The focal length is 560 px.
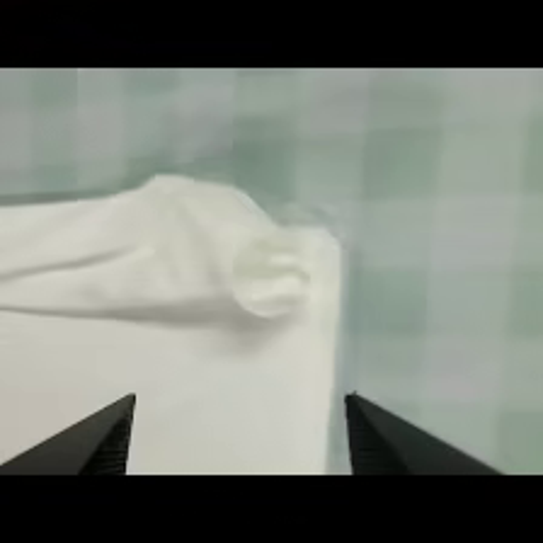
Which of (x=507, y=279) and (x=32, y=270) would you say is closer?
(x=507, y=279)

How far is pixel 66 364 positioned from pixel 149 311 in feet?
0.287

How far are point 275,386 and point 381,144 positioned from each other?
15.6cm

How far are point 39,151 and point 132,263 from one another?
107 millimetres

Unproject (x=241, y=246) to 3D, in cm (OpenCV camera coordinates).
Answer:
(0.3, -3.5, 34.4)

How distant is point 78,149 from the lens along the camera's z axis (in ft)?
1.258

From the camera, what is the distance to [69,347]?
41.3cm

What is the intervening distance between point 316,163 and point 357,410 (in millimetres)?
179

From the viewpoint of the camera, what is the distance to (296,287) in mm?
333

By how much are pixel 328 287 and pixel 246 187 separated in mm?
79

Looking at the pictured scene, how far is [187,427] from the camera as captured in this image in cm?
37.9

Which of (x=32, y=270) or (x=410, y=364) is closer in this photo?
(x=410, y=364)

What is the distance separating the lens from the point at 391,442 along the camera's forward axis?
15.2cm

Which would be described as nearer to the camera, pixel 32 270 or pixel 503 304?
pixel 503 304

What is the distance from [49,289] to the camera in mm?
412

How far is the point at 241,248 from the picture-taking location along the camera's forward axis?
34.4 cm

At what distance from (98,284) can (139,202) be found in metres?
0.068

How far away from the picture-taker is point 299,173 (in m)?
0.323

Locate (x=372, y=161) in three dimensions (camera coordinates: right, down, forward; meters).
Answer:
(0.075, -0.077, 0.306)

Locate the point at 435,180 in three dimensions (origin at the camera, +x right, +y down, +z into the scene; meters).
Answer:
(0.105, -0.064, 0.294)

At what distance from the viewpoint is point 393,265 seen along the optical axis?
1.011 ft
